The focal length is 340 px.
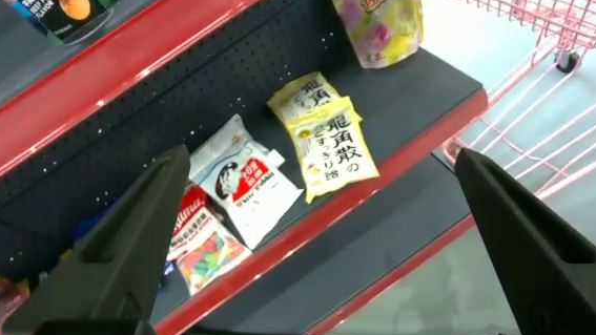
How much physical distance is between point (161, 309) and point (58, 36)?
1.573 ft

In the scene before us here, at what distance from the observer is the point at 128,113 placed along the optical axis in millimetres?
650

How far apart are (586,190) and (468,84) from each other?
569 millimetres

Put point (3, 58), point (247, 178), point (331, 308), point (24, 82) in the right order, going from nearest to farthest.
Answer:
point (24, 82), point (3, 58), point (247, 178), point (331, 308)

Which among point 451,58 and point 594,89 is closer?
point 594,89

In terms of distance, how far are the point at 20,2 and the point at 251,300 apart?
34.11 inches

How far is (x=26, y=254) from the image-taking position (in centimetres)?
73.1

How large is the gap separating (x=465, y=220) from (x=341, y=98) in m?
0.500

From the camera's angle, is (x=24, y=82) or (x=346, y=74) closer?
(x=24, y=82)

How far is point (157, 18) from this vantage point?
27.4 centimetres

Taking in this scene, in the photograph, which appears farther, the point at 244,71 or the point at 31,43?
the point at 244,71

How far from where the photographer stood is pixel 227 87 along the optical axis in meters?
0.711

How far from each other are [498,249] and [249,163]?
1.857 ft

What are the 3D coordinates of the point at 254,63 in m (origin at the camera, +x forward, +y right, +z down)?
(0.707, -0.087, -0.209)

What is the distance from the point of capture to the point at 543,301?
81 mm

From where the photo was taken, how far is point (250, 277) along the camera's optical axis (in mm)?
610

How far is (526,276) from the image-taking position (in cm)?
8.8

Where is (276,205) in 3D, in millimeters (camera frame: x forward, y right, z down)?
(611, -37, 68)

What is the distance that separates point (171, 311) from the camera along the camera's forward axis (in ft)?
1.948

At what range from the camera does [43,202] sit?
0.675 m

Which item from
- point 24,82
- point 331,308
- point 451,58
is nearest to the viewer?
point 24,82

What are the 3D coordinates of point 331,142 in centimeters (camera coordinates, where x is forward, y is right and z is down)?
(63.2, 6.1, -4.4)

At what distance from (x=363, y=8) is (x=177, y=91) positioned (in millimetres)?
383
